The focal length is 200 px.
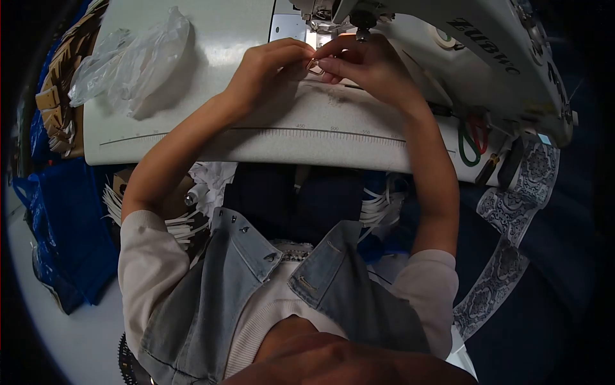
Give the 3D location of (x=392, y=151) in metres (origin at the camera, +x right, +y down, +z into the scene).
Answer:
(0.139, -0.067, 0.293)

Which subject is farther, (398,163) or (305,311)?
(398,163)

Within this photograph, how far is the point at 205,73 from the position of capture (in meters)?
0.229

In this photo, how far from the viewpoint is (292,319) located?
0.705 ft

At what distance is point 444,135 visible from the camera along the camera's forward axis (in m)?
0.282

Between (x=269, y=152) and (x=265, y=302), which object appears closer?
(x=265, y=302)

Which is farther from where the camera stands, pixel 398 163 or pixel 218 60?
pixel 398 163

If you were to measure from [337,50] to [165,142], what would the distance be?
0.248m

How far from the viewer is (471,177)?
0.310m

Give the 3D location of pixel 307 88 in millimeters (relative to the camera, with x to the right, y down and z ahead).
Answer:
(0, -149, 252)

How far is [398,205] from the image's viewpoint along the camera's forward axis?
1.000 meters

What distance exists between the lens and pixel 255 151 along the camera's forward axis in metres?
0.283

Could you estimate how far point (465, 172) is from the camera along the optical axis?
30.6 cm

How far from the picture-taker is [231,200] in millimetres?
444

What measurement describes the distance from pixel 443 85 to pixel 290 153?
0.295 m

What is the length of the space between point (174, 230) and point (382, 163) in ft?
2.725

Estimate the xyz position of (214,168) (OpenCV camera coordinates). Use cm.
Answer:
(-47.7, -12.8, 93.1)

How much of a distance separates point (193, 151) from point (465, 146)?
46.2cm

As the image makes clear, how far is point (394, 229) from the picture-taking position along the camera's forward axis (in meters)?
1.001

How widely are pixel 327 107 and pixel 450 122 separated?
232 mm

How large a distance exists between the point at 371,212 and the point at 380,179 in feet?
0.560
